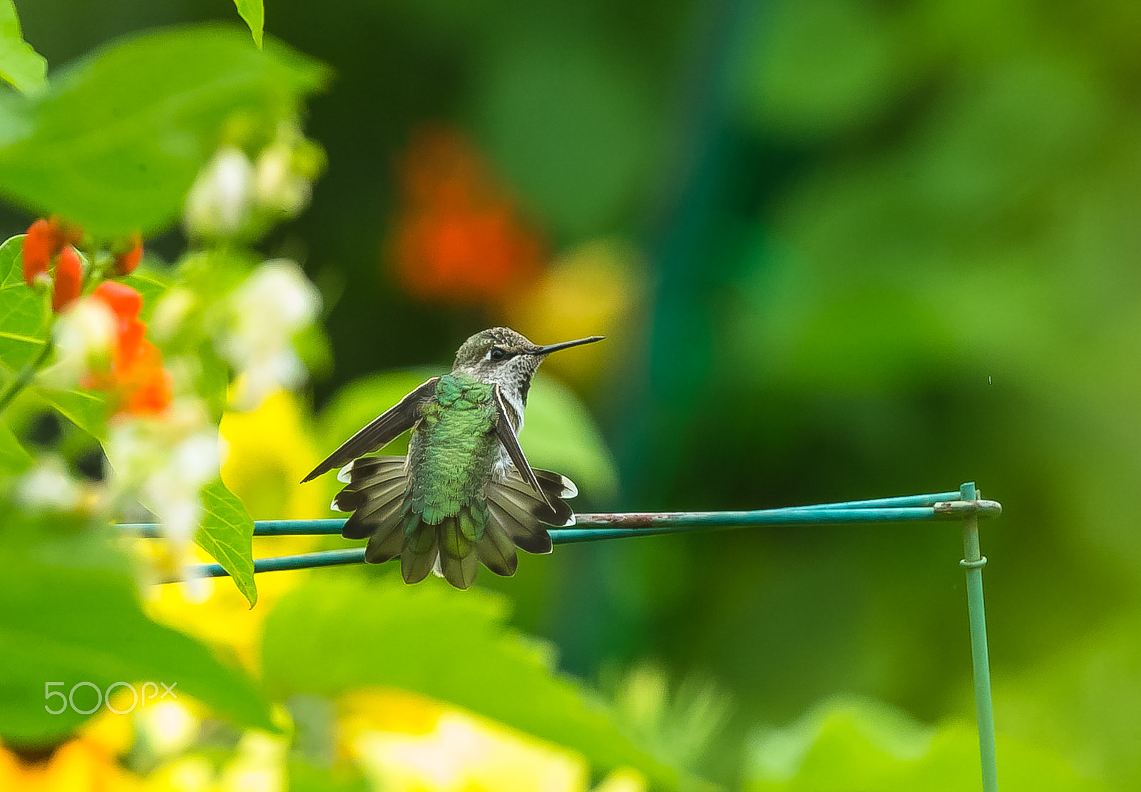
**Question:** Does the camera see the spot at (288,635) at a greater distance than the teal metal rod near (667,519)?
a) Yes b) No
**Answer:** a) Yes

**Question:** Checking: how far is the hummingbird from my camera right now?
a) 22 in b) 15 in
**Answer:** a) 22 in

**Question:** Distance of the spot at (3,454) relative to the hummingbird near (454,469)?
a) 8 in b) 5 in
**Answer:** b) 5 in

